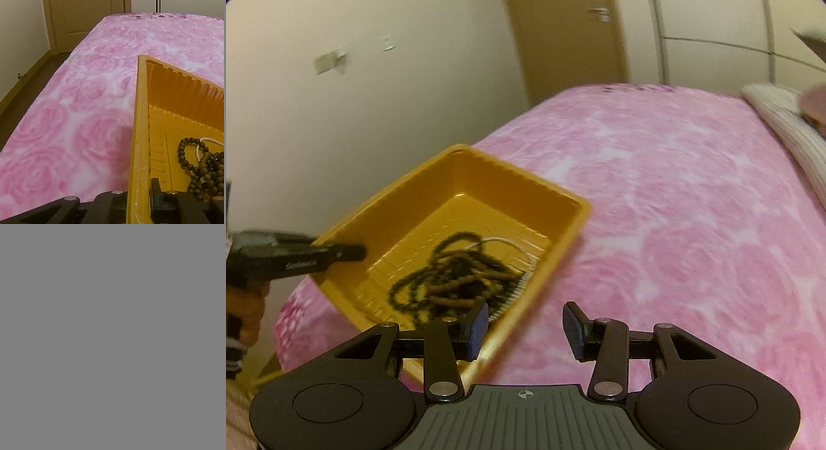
How far away from the viewer does the orange tray at (143, 132) sit?
(1) 15.0 centimeters (2) 8.5 centimeters
Answer: (1) 15.0 centimeters
I want to know how far the bed at (59, 126) is from the camera.
(1) 163.8 centimeters (2) 34.0 centimeters (3) 74.6 centimeters (4) 359.8 centimeters
Answer: (2) 34.0 centimeters
What's nearer the camera in this picture, the point at (52, 105) or the point at (42, 174)?
(1) the point at (52, 105) (2) the point at (42, 174)
Answer: (2) the point at (42, 174)
Say the depth of the point at (199, 185).
(1) 12.3 centimeters (2) 19.5 centimeters (3) 31.0 centimeters
Answer: (2) 19.5 centimeters
